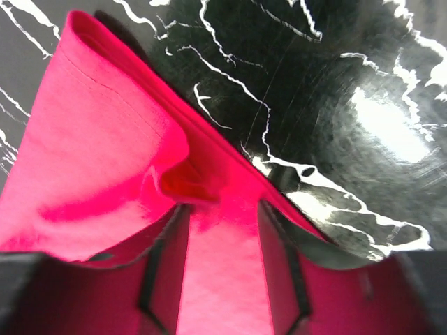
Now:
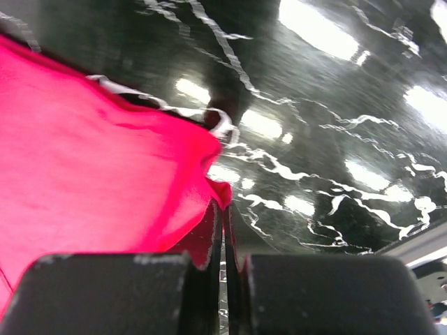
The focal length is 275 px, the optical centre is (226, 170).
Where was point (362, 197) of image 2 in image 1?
out of view
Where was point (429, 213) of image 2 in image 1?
out of view
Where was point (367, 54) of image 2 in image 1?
out of view
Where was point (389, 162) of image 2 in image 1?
out of view
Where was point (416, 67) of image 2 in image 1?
out of view
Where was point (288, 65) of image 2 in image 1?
out of view
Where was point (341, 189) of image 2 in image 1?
out of view
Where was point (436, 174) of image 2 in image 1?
out of view
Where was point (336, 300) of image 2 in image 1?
on the gripper
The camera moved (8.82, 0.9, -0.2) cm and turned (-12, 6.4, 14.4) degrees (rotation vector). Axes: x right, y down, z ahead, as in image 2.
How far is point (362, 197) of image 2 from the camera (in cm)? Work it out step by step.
Same point in image 1: out of view, so can't triangulate
Depth by eye ≈ 19.6 cm
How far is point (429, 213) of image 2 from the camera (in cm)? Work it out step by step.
Same point in image 1: out of view, so can't triangulate
Depth by eye ≈ 20.6 cm
